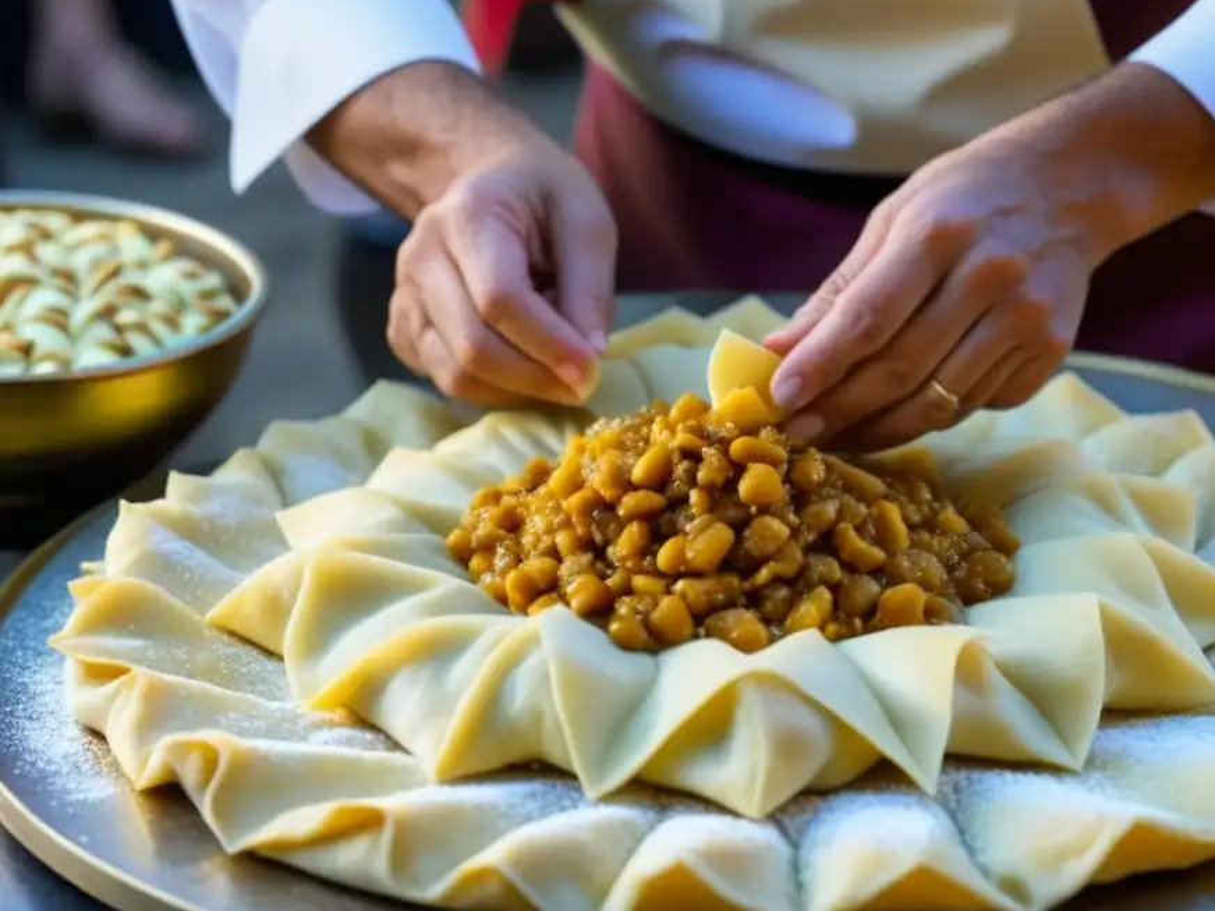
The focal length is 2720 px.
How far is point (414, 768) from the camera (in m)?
0.992
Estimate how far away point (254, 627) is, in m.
1.080
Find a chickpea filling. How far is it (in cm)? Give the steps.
Pixel: (725, 536)
Edge pixels: (464, 518), (1012, 553)
Size in the image = √((1012 - 464)² + (553 - 518)²) = 549 px
Real size ≈ 21.7 cm
Depth = focal length · real size / size in the image = 2720 · 21.7 / 549 = 107.5 cm
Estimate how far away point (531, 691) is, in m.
0.999
